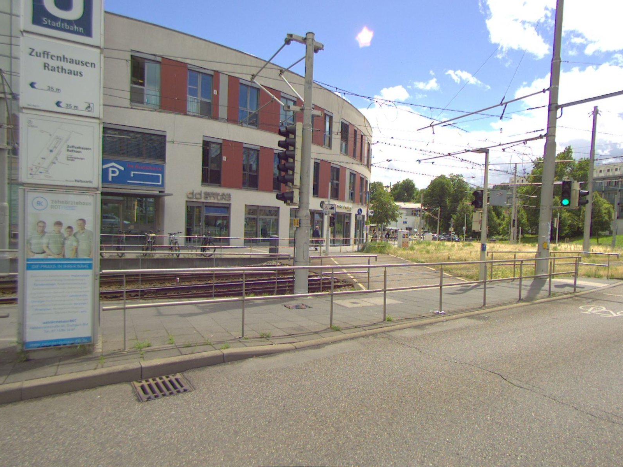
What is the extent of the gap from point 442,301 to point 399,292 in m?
1.29

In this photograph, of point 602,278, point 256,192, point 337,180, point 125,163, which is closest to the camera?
point 602,278

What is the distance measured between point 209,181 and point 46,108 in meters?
20.6

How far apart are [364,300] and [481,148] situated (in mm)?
6598

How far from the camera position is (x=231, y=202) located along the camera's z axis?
81.9ft

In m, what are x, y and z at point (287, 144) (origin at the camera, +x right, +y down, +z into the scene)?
(-0.58, -2.00, 8.94)

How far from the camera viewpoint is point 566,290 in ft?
33.3

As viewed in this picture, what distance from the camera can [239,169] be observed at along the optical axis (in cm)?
2523

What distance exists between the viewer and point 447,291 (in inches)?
387

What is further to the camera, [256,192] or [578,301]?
[256,192]

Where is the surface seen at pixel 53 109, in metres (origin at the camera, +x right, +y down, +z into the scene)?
(-2.75, -1.27, 4.03)

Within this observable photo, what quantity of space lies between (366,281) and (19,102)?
9.19 m

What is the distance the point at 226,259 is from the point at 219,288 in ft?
23.7

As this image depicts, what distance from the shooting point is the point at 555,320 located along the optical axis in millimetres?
6765

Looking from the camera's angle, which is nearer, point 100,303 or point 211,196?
point 100,303

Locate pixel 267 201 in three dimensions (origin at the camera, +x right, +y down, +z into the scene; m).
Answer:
(-3.12, -2.15, 26.99)

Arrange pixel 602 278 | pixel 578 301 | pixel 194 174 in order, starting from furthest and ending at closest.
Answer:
pixel 194 174
pixel 602 278
pixel 578 301

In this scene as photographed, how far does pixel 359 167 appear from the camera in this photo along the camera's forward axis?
128 feet

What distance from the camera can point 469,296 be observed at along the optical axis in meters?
9.00

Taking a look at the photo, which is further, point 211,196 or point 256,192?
point 256,192

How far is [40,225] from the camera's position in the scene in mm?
4034

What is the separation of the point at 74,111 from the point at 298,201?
212 inches

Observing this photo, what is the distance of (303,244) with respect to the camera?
904 cm
